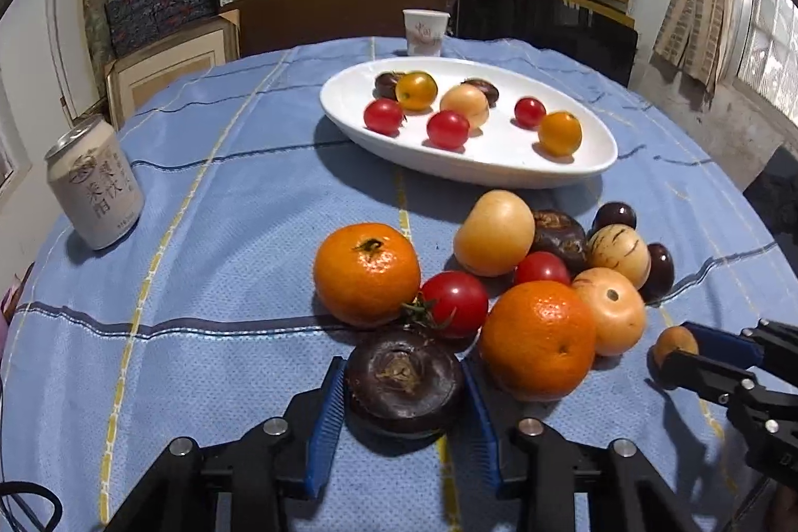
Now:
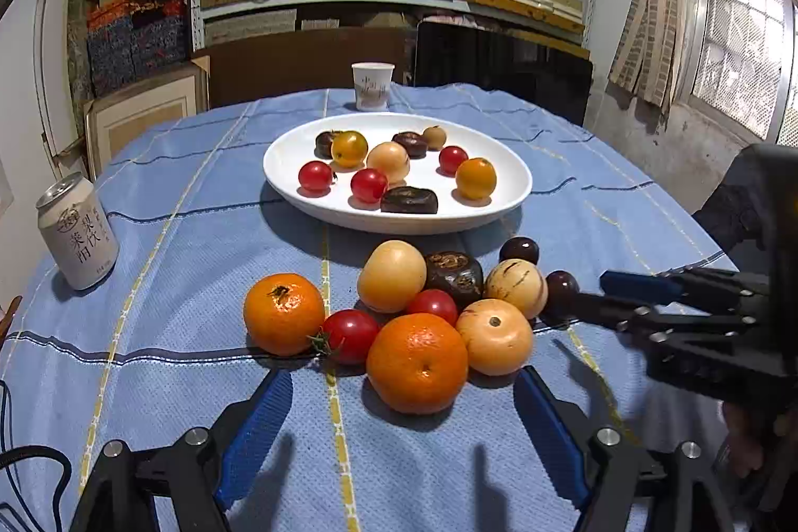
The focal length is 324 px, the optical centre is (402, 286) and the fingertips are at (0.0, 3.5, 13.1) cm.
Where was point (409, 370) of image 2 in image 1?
[545, 352]
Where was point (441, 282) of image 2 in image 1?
[546, 244]
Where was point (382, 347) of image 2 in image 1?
[511, 321]
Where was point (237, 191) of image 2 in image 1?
[285, 133]
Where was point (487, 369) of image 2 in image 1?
[603, 349]
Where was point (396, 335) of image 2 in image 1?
[530, 308]
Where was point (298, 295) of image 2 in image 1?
[392, 252]
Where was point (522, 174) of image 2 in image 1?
[602, 135]
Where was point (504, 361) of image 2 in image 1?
[623, 341]
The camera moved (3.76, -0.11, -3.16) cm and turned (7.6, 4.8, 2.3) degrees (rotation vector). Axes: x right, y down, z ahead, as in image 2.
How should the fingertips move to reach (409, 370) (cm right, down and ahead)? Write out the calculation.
Same point in image 1: (545, 352)
Lens distortion: too large to triangulate
Depth by eye ≈ 13.0 cm
Right of the camera = (x − centre x) × depth / focal length = (409 − 402) × 13.0 / 324 = 0.3 cm
Down from the camera = (y − centre y) × depth / focal length = (370 − 286) × 13.0 / 324 = 3.4 cm
From the fingertips = (right, down, depth) − fingertips = (0.3, 3.4, 13.0) − (0.0, 3.5, 13.1) = (0.3, -0.1, -0.1) cm
If I closed now, would that point be between the fingertips? yes
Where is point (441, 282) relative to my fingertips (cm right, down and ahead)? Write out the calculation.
Same point in image 1: (546, 244)
Lens distortion: too large to triangulate
Depth by eye ≈ 19.2 cm
Right of the camera = (x − centre x) × depth / focal length = (441 − 402) × 19.2 / 324 = 2.3 cm
Down from the camera = (y − centre y) × depth / focal length = (282 − 286) × 19.2 / 324 = -0.2 cm
From the fingertips = (right, down, depth) − fingertips = (2.3, -0.2, 19.2) − (0.0, 3.5, 13.1) = (2.3, -3.7, 6.1) cm
If I closed now, would that point be between the fingertips? no
